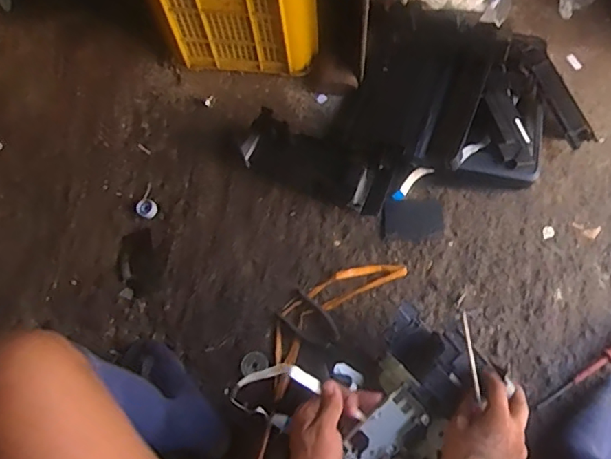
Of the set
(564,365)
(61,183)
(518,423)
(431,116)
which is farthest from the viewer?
(61,183)

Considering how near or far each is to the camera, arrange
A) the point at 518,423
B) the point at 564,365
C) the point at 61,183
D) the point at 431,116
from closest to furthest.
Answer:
the point at 518,423 → the point at 564,365 → the point at 431,116 → the point at 61,183

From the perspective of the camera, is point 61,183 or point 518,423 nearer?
point 518,423

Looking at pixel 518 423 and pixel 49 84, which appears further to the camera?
pixel 49 84

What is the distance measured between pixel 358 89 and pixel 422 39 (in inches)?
6.98

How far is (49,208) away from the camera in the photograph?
1.189m

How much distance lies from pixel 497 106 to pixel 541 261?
0.336 metres

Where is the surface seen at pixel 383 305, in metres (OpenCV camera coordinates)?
(0.152, 0.148, 1.013)

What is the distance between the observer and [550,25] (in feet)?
3.940

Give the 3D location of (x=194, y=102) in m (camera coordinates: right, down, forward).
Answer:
(-0.251, -0.291, 1.214)

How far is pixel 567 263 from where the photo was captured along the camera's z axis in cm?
100.7

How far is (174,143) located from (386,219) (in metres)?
0.506

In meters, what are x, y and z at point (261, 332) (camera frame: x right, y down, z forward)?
(-0.084, 0.199, 1.020)

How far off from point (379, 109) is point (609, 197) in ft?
1.696

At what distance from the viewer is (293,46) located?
111.8 centimetres

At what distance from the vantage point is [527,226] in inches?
40.90

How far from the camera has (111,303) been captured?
1.082 meters

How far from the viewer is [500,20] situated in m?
1.156

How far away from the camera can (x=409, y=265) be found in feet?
3.377

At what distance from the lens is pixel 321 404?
57.2cm

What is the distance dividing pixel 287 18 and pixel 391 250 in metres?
0.505

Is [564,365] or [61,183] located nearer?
[564,365]

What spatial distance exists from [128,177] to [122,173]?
0.016 m
